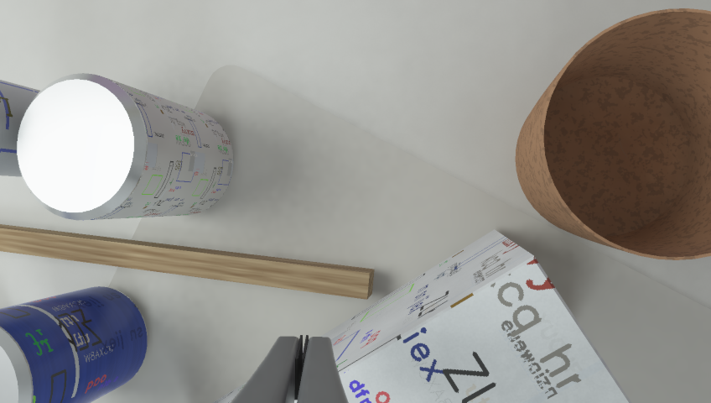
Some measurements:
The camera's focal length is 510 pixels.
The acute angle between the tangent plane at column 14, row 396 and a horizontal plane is 2°.
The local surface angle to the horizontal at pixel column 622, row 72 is 88°.
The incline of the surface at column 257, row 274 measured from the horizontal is 0°.
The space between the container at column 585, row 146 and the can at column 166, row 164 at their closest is 184 millimetres.
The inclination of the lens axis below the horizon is 79°.
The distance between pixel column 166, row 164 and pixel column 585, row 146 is 243 millimetres.
